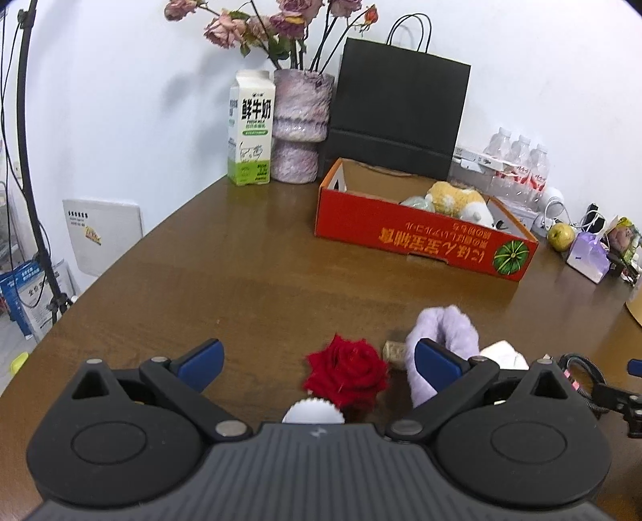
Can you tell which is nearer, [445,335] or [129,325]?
[445,335]

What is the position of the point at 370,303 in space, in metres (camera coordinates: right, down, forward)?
(0.052, 0.037, 0.300)

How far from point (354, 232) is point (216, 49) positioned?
58.7 centimetres

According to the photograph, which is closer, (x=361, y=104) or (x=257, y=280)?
(x=257, y=280)

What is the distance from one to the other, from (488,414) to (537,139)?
31.88 inches

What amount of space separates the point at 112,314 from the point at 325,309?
0.206 meters

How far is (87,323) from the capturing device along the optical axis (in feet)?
0.693

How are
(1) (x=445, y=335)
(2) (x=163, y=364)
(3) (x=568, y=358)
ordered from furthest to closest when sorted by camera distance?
1. (3) (x=568, y=358)
2. (1) (x=445, y=335)
3. (2) (x=163, y=364)

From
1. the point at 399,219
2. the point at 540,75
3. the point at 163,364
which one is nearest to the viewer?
the point at 163,364

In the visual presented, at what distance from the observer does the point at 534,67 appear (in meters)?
0.466

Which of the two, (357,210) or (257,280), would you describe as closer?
(257,280)

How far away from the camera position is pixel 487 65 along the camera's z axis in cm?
49.9

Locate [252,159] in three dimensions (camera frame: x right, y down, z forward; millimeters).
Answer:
(-129, -208, 545)

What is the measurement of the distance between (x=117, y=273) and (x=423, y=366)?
1.034 feet

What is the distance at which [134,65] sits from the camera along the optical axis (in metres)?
0.566

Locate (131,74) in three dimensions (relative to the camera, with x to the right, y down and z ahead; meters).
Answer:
(-0.526, -0.537, 0.580)

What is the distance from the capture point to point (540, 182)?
0.573 metres

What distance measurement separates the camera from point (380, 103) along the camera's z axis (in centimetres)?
50.5

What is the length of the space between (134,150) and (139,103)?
0.460 feet

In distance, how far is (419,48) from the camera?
513mm

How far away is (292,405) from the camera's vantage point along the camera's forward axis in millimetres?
173

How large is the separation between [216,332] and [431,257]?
0.977ft

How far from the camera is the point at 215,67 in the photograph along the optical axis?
0.578 metres
